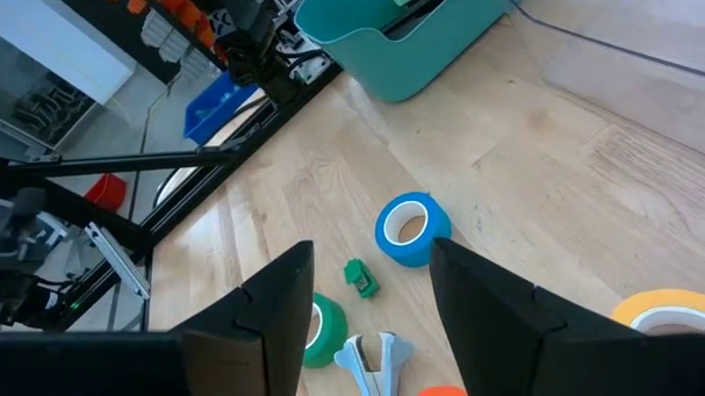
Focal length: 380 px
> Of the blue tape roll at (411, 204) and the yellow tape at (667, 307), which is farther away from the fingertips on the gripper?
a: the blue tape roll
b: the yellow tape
a
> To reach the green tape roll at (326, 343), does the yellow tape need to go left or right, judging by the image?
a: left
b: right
a
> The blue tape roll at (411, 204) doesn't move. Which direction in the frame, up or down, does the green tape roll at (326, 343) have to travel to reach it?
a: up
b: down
a
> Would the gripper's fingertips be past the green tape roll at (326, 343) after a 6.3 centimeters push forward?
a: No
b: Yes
a
